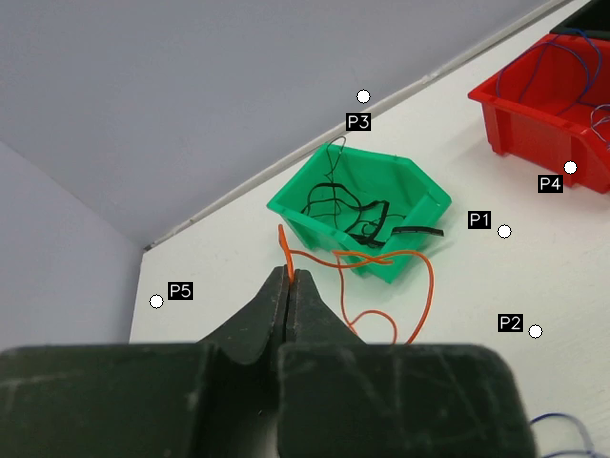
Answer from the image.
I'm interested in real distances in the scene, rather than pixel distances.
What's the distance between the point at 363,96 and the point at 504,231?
375 millimeters.
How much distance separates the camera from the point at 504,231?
381 millimeters.
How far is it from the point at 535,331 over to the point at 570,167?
164 millimeters.
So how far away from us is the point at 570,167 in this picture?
354 millimeters.
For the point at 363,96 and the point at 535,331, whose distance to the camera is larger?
The point at 363,96.
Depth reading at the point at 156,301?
590 millimeters.
